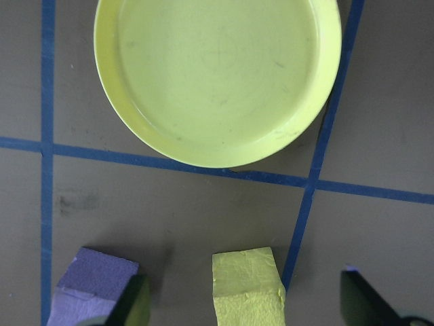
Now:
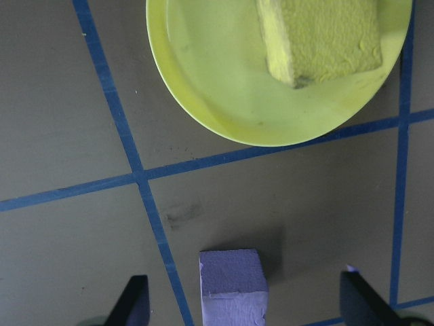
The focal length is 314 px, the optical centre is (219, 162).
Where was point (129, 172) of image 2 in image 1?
[38, 140]
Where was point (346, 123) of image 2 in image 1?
[258, 166]
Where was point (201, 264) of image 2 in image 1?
[75, 258]
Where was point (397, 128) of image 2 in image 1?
[303, 189]
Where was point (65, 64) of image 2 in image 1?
[14, 16]
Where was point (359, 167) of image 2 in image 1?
[260, 215]
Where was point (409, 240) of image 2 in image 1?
[292, 307]
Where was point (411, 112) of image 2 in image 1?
[319, 178]
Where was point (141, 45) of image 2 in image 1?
[91, 26]
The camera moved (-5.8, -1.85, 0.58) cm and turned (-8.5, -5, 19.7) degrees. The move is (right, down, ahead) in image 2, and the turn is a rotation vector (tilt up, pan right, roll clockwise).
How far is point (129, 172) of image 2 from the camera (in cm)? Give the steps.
Same point in image 1: (38, 140)
Lens distortion: small
Corrected for the turn = (38, 140) rotated by (8.5, 5, -19.7) degrees = (67, 151)
Shift in x = 67 - 129 = -62 px
Pixels from centre = 67 - 219 = -152 px
Depth = (focal length * move right - pixels from centre * move ahead) / shift = (314 * (-5.8) - (-152) * 0.58) / (-62) = (-1821.2 - (-88.16)) / (-62) = -1733.04 / (-62) = 28.0 cm
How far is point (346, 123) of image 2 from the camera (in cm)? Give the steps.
Same point in image 1: (258, 166)
Lens distortion: small
Corrected for the turn = (258, 166) rotated by (8.5, 5, -19.7) degrees = (277, 101)
Shift in x = 277 - 346 = -69 px
Pixels from centre = 277 - 219 = 58 px
Depth = (focal length * move right - pixels from centre * move ahead) / shift = (314 * (-5.8) - 58 * 0.58) / (-69) = (-1821.2 - 33.64) / (-69) = -1854.84 / (-69) = 26.9 cm
